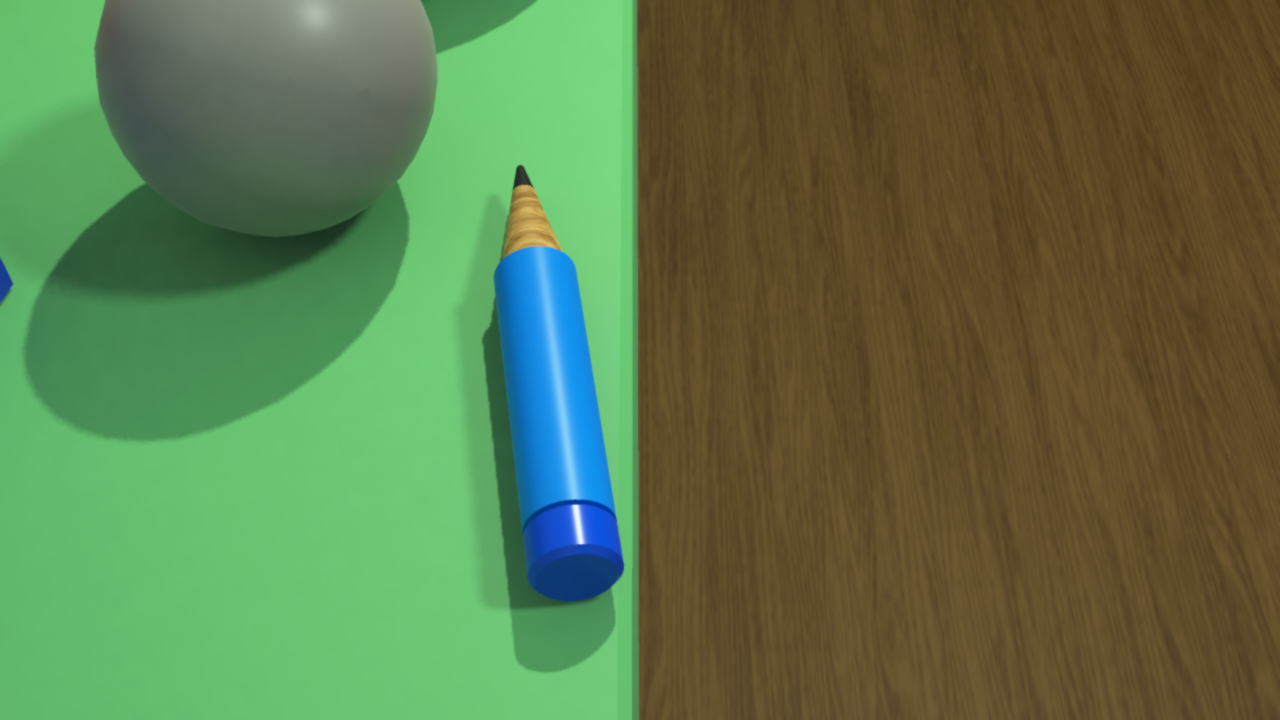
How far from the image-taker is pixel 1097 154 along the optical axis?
3.947 ft

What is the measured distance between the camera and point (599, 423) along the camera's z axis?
9.49 inches

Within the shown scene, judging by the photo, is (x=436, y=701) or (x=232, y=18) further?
(x=232, y=18)

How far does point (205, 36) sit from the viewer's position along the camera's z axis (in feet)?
0.792

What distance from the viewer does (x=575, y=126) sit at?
300 mm

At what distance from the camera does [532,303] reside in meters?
0.252

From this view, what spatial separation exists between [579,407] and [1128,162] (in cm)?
104.1

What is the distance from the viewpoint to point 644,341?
1096 millimetres

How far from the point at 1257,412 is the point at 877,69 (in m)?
0.421

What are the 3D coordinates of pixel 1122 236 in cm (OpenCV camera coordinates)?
(35.0, -9.0, 114.5)

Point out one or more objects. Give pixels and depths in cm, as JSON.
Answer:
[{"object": "marker", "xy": [553, 411], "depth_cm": 23.7}]

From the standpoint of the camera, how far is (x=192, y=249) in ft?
0.927

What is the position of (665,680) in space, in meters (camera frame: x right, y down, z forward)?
(0.015, 0.187, 0.922)

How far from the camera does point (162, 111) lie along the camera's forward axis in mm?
246

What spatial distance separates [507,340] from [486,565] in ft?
0.121

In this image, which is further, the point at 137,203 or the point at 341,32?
the point at 137,203

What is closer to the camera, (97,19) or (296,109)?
(296,109)
